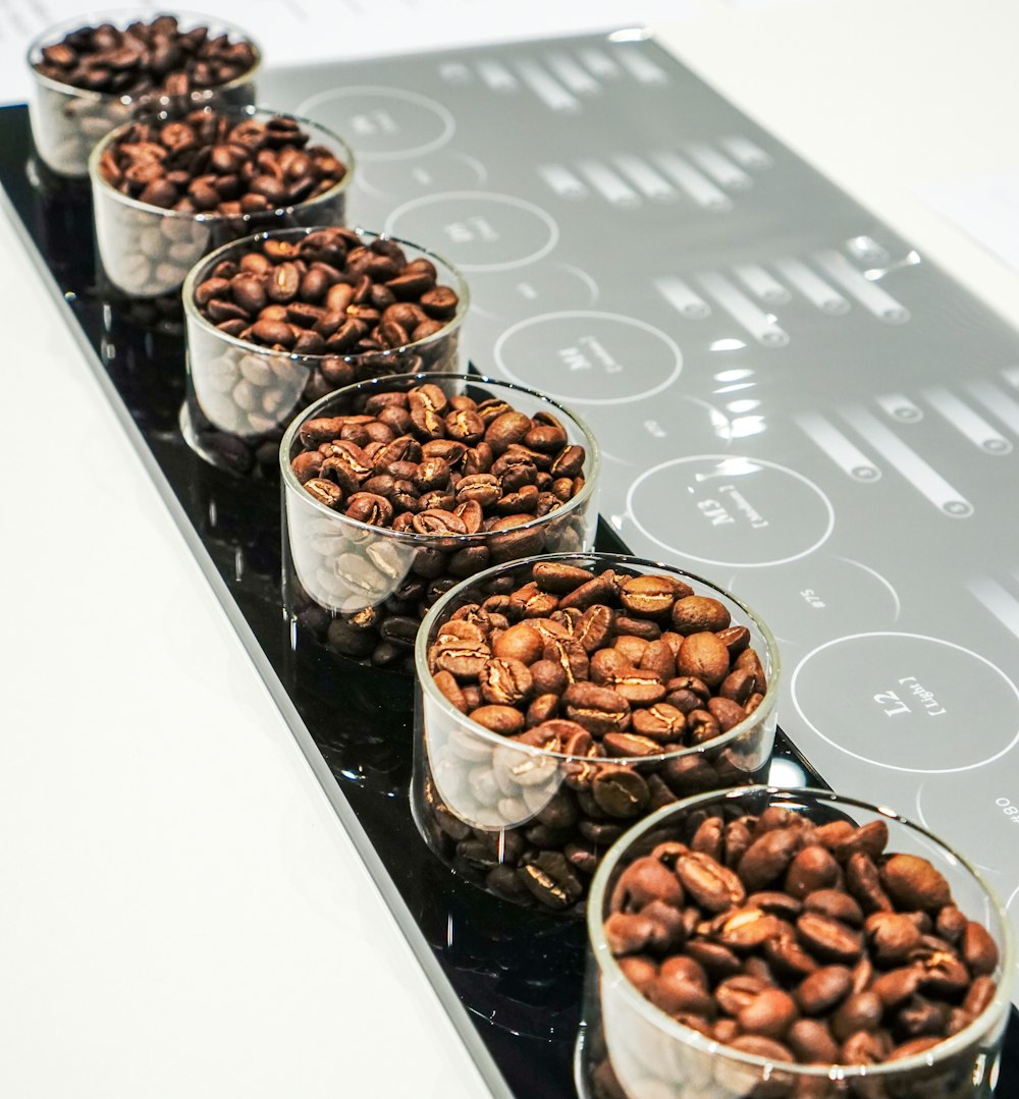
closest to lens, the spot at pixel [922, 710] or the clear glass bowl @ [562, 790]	the clear glass bowl @ [562, 790]
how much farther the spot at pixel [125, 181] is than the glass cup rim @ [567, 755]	0.216 m
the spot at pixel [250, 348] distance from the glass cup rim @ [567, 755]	0.175 m
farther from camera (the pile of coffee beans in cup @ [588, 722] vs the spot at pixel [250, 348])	the spot at pixel [250, 348]
